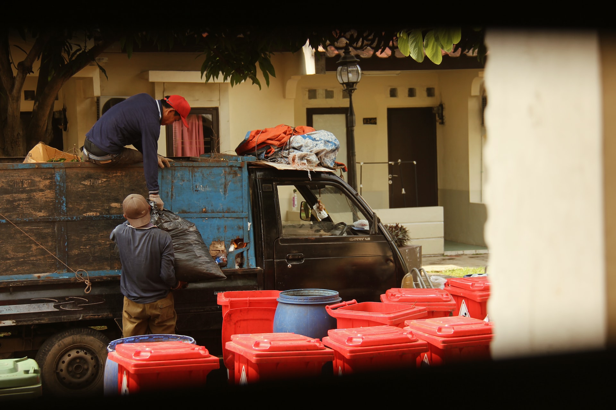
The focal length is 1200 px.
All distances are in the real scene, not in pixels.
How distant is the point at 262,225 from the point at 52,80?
11.5 ft

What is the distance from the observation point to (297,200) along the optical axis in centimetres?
1991

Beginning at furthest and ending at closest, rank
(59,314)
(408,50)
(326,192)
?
(326,192), (59,314), (408,50)

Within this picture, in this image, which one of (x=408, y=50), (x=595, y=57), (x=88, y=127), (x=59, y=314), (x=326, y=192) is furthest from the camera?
(x=88, y=127)

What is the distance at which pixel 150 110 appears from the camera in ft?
34.4

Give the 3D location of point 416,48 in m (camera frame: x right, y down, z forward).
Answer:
(0.65, -0.94, 7.21)

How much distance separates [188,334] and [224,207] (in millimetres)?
1171

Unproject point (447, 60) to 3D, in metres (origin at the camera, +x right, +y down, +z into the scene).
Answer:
(2.80, -2.91, 24.19)

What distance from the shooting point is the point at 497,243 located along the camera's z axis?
4.34 meters

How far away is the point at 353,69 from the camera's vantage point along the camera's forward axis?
2028 centimetres

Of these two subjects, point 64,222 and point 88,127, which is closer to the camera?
point 64,222

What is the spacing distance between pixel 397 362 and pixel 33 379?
7.02 ft

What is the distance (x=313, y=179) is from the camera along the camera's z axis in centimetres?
1152

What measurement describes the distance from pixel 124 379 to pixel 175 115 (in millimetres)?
4842

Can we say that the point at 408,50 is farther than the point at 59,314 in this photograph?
No

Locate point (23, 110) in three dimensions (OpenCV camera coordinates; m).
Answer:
(-5.04, -1.67, 21.28)

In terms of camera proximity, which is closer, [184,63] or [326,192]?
[326,192]

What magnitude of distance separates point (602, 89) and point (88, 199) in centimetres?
613

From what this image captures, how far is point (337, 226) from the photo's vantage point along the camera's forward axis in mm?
11875

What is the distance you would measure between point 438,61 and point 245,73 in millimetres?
6354

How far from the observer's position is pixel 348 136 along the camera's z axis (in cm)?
2473

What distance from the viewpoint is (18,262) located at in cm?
944

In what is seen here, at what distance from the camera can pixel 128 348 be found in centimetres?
682
